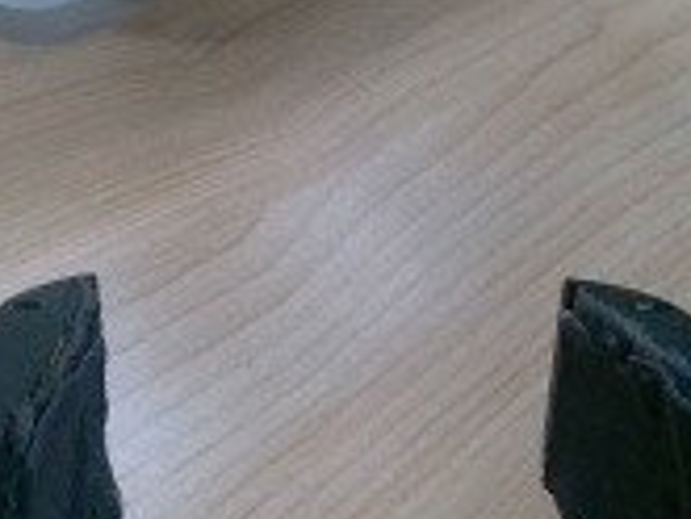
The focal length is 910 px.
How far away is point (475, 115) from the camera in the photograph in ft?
0.92

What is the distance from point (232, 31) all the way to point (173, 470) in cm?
13.2

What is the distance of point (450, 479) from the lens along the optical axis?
0.701 ft

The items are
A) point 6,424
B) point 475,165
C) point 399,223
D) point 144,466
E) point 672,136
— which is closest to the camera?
point 6,424

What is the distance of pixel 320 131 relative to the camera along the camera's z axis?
0.25m

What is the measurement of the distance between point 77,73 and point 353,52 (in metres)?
0.08

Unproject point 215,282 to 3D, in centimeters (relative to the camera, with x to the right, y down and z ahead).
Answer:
(-3.2, 0.6, 21.7)

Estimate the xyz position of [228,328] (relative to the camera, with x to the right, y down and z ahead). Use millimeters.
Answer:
(-28, 16, 212)

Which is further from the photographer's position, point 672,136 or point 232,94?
point 672,136

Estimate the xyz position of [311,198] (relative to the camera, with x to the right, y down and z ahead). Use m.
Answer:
(-0.010, -0.016, 0.241)

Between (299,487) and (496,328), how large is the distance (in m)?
0.07

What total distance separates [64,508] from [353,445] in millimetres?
131

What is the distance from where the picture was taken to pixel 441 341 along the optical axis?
0.766 feet

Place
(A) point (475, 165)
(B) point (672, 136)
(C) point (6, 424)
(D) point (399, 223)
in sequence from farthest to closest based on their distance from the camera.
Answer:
(B) point (672, 136), (A) point (475, 165), (D) point (399, 223), (C) point (6, 424)

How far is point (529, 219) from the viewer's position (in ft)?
0.88

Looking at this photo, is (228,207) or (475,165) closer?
(228,207)

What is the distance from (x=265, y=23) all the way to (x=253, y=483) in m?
0.14

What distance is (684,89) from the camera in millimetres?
325

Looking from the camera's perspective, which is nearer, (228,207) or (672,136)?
(228,207)

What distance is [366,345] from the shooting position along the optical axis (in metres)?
0.22

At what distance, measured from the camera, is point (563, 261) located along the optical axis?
0.26 meters

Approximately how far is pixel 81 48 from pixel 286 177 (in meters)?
0.06

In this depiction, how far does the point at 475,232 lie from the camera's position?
25.7cm
